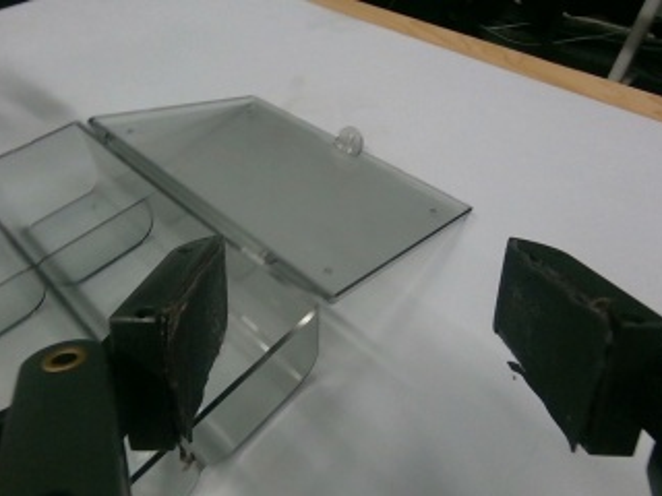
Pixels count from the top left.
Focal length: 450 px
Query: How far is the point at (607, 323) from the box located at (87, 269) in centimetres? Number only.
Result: 23
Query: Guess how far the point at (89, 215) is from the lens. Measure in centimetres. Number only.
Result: 25
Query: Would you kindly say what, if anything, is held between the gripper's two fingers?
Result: Nothing is held between them
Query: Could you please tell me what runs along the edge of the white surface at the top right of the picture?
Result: It is a light brown, wood-coloured strip of edging.
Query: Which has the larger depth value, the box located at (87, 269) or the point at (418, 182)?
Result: point at (418, 182)
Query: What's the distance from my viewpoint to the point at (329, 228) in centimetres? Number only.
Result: 25
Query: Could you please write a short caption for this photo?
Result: Open clear container on white table
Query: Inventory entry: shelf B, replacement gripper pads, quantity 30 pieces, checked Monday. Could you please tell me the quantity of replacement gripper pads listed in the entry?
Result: 30 pieces
